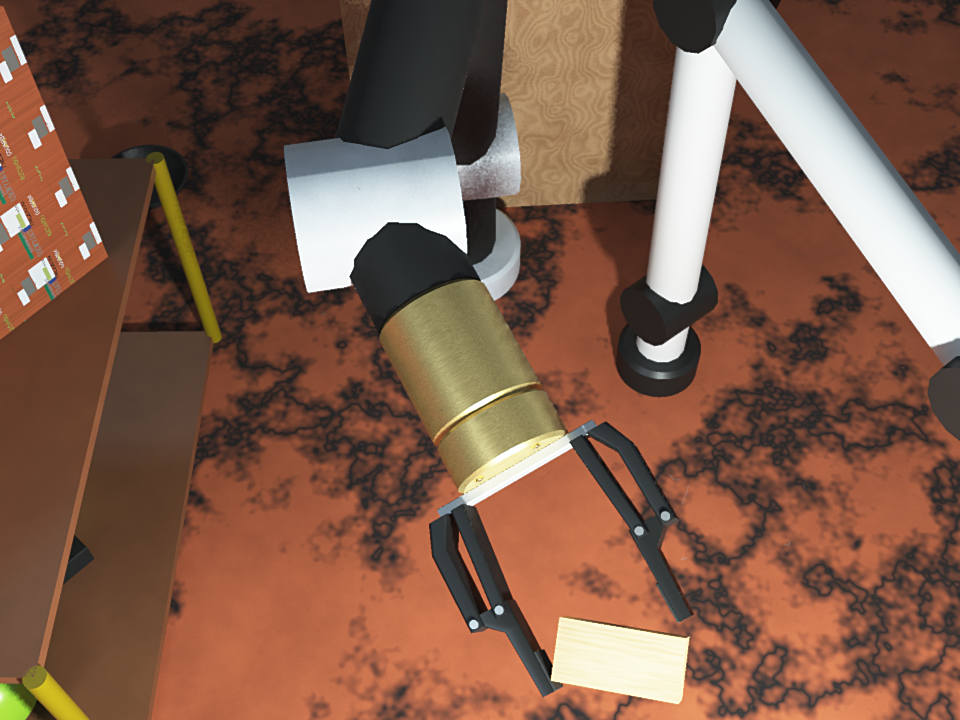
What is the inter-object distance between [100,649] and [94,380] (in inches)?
9.19

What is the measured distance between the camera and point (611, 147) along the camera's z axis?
3.422 feet

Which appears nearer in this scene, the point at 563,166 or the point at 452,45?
the point at 452,45

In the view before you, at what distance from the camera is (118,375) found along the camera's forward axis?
974mm

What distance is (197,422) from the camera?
3.102ft

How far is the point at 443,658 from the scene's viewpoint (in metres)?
0.83

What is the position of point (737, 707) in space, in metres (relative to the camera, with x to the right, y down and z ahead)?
(0.185, 0.249, 0.808)

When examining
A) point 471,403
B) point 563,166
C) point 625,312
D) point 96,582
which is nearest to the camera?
point 471,403

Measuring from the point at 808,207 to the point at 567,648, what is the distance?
0.67 metres

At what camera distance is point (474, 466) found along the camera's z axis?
0.57 metres

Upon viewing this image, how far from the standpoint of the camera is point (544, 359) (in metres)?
0.99

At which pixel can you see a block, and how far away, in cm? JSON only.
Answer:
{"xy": [620, 659], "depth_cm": 55.4}

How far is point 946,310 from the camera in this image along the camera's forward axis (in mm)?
599

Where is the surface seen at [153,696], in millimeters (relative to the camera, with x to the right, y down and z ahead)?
(-236, 243, 813)

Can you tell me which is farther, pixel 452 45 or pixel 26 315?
pixel 26 315

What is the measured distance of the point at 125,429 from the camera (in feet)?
3.09

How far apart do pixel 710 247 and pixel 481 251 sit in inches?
8.92

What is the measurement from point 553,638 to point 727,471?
20.5 centimetres
